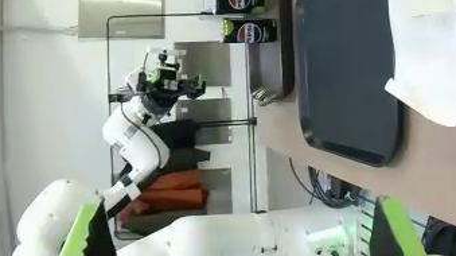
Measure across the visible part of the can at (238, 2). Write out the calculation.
True size ≈ 10.7 cm
Edges: (214, 2), (264, 2)
Size in pixels = 264 − 214 = 50 px
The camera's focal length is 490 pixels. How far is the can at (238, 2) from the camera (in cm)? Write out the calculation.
Depth = focal length × true size / size in pixels = 490 × 10.7 / 50 = 104.9 cm
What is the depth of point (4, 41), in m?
4.676
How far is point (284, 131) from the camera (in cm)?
97.1
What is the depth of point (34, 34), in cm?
472.8
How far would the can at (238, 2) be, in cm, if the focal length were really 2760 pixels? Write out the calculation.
Depth = focal length × true size / size in pixels = 2760 × 10.7 / 50 = 590.6 cm
